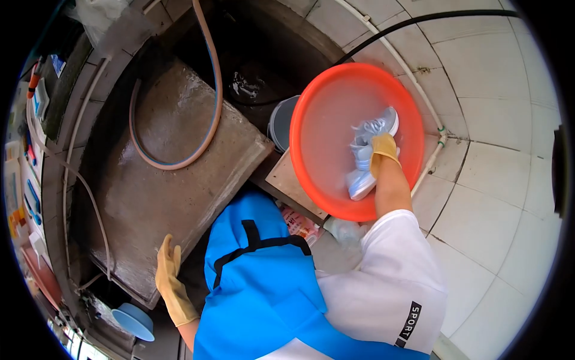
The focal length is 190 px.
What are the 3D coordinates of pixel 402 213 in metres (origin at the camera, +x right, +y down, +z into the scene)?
(0.184, 0.065, 0.244)

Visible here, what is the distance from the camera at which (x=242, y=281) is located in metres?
0.206

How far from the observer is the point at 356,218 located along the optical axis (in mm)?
584

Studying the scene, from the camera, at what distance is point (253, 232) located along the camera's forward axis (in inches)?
15.81

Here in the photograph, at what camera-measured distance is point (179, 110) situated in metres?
0.497

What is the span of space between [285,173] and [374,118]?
39.8cm

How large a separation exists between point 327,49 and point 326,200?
0.592 m

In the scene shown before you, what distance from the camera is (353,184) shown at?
62.5 centimetres

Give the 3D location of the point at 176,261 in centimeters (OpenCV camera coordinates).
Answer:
(-29.4, 23.6, 38.9)

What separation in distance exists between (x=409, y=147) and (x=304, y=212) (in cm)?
51.0

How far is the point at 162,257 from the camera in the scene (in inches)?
14.56

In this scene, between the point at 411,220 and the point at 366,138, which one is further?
the point at 366,138

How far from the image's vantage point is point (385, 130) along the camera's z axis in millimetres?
588

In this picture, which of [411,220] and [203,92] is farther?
[203,92]

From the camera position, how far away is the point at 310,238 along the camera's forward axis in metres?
0.902

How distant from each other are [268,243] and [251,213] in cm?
14.0

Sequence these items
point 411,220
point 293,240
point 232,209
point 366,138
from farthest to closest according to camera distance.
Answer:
1. point 366,138
2. point 232,209
3. point 293,240
4. point 411,220

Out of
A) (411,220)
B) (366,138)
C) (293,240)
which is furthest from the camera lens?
(366,138)

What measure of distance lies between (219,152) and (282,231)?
30.5cm

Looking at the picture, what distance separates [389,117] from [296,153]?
40.0 cm

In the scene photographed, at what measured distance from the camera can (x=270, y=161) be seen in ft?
2.227

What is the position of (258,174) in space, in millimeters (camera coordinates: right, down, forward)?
(-101, 6, 676)
